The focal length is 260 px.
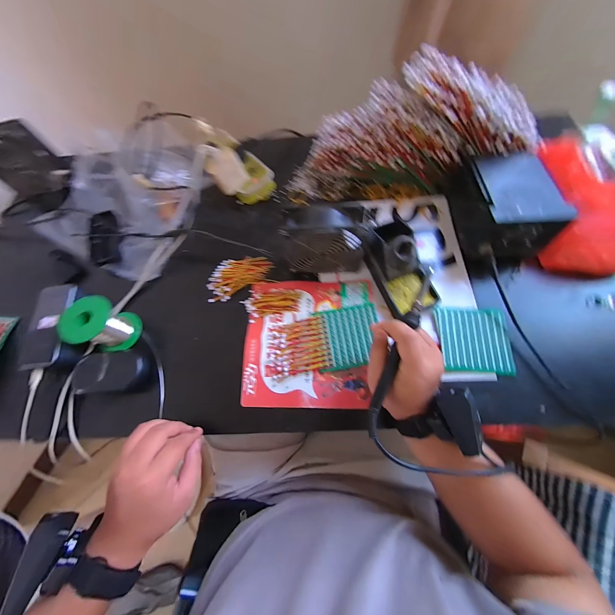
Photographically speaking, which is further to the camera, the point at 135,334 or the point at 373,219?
the point at 373,219

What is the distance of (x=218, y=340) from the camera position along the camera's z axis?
1.715ft

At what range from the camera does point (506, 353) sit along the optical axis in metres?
0.39

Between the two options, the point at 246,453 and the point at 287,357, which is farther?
the point at 246,453

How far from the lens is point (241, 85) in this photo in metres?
0.84

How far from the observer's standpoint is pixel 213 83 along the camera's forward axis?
0.82 metres

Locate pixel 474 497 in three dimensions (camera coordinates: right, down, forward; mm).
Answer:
(190, 216, 298)

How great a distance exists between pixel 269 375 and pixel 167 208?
36.8 centimetres

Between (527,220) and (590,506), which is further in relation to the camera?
(590,506)

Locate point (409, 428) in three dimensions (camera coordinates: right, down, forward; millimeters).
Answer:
(124, 148, 319)

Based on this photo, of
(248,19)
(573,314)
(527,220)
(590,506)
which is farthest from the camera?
(248,19)

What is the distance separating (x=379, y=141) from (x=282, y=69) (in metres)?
0.65

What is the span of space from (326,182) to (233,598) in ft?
2.03

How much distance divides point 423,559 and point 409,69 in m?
0.62

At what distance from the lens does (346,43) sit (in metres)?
0.79

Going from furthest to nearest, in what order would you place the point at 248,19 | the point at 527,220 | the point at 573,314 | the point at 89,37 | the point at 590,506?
the point at 248,19 → the point at 89,37 → the point at 590,506 → the point at 573,314 → the point at 527,220

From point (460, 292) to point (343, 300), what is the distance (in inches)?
7.74

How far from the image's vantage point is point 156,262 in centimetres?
45.7

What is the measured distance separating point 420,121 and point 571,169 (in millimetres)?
232

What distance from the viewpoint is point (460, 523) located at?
31.3 cm

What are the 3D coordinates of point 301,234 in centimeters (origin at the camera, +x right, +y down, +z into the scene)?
(-0.8, -9.9, 35.8)

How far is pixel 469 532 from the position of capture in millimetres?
306

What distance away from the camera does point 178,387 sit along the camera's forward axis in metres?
0.48
